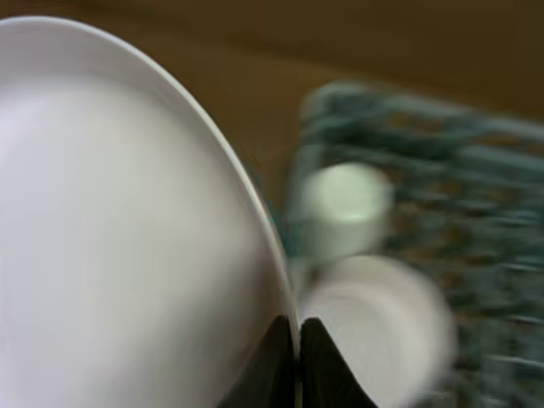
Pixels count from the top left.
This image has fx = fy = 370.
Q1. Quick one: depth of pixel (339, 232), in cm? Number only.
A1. 28.5

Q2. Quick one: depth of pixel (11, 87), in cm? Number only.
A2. 11.0

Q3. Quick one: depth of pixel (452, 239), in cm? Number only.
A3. 38.6

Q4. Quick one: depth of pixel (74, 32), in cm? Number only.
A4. 9.8

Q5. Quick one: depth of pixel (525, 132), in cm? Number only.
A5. 34.4

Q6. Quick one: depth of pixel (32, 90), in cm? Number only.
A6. 11.0

